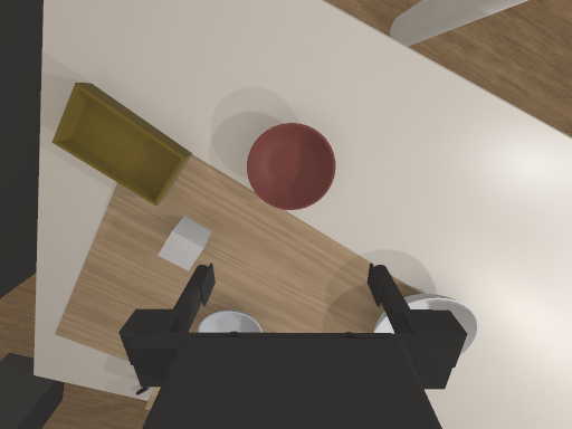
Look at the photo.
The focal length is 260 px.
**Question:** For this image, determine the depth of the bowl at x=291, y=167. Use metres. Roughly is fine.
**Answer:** It's roughly 0.34 metres from the lens.

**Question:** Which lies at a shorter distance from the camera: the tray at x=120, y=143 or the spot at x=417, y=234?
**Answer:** That would be the tray at x=120, y=143.

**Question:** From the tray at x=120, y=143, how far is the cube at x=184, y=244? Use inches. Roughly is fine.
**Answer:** Straight line: 6 inches.

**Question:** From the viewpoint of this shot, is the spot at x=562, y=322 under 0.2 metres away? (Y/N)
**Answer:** N.

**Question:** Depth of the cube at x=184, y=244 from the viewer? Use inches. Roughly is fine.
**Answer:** Roughly 13 inches.

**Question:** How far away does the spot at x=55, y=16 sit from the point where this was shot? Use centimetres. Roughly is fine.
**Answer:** About 27 centimetres.

